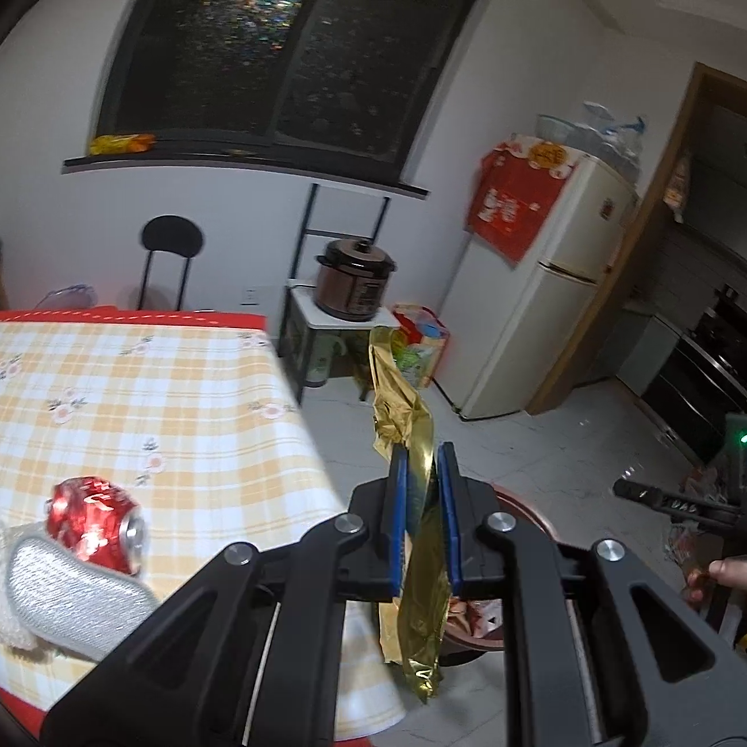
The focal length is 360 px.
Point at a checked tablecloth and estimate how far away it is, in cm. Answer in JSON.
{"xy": [133, 401], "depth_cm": 35.5}
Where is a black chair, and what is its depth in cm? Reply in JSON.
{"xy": [173, 235], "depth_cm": 80.0}
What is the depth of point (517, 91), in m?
1.30
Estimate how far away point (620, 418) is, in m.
2.45
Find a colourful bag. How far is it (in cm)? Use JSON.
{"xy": [420, 345], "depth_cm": 167.1}
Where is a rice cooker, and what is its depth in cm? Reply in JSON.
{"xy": [355, 284], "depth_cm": 120.3}
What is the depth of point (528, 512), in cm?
49.8
